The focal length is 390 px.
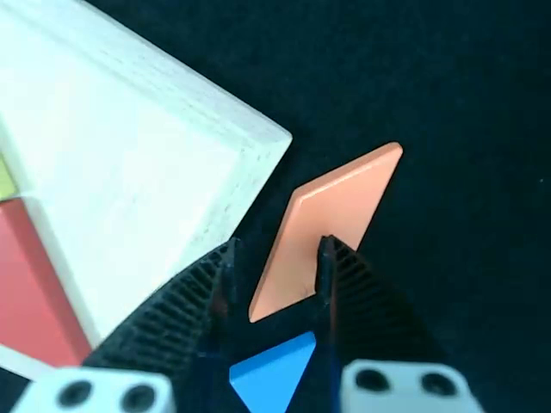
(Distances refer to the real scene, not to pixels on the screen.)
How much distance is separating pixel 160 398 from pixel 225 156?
7.1 cm

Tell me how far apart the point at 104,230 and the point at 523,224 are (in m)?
0.143

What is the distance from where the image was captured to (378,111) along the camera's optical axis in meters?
0.120

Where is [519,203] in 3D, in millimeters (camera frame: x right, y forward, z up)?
(84, 133, -1)

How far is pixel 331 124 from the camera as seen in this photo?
0.121 m

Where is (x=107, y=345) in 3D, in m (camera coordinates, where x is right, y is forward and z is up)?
(-0.036, 0.087, -0.032)

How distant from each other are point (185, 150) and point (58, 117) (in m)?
0.038

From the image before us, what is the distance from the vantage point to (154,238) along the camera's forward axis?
132 millimetres

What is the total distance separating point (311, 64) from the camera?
0.376ft

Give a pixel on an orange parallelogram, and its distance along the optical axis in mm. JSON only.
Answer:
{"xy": [337, 212], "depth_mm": 130}

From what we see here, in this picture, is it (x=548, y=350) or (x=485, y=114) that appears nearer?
(x=485, y=114)

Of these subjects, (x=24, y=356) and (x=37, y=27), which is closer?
(x=37, y=27)

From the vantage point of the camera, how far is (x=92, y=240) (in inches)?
5.16

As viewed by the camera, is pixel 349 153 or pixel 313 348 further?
pixel 313 348

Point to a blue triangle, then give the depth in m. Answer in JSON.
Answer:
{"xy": [271, 379], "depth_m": 0.146}

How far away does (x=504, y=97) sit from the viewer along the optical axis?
0.120 meters

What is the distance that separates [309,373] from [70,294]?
0.305 feet

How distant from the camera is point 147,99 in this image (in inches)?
4.49

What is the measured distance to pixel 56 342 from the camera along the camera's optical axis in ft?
0.450
